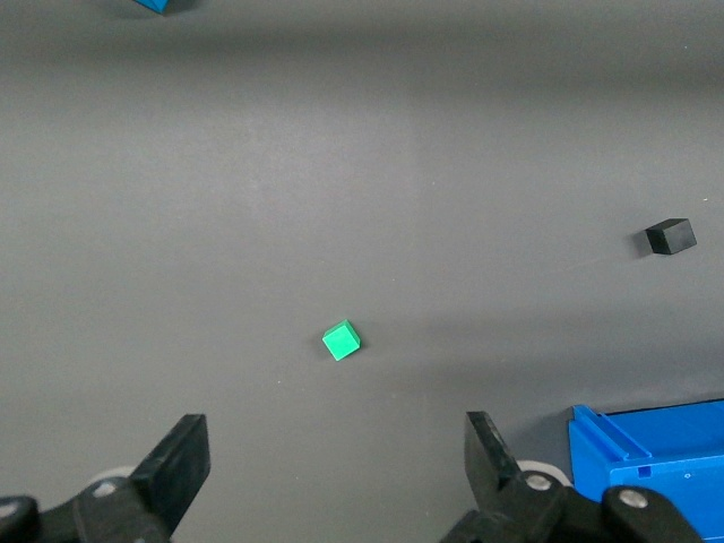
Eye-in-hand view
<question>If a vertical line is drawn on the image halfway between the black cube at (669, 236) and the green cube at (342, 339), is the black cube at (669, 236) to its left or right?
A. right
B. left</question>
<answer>A</answer>
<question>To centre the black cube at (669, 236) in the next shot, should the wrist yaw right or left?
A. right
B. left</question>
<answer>A</answer>
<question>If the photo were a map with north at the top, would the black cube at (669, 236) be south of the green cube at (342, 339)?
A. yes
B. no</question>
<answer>B</answer>
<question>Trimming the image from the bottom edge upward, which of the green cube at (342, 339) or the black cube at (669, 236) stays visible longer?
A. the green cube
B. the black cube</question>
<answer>B</answer>
